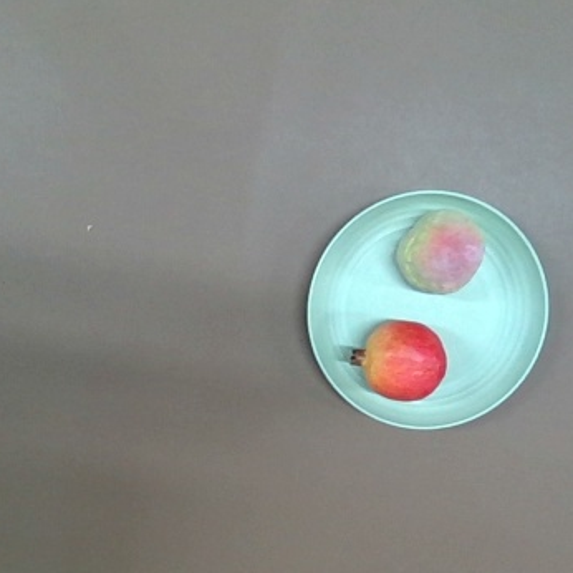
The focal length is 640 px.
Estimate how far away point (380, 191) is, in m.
0.60
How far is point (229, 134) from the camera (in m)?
0.60
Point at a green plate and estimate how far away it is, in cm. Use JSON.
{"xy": [489, 323], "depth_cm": 62.2}
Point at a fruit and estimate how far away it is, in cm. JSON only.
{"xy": [401, 360], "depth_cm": 56.9}
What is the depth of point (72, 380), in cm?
64.9
